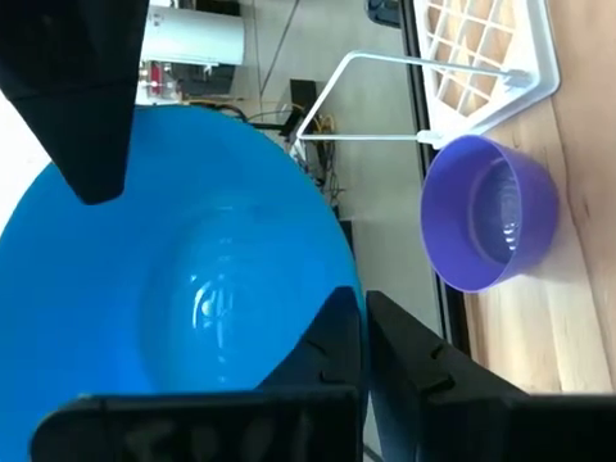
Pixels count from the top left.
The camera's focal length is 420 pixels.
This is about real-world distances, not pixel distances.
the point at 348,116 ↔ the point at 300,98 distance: 64.6 cm
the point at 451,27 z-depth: 37.4 cm
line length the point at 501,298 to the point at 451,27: 24.7 cm
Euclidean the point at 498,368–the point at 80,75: 35.9 cm
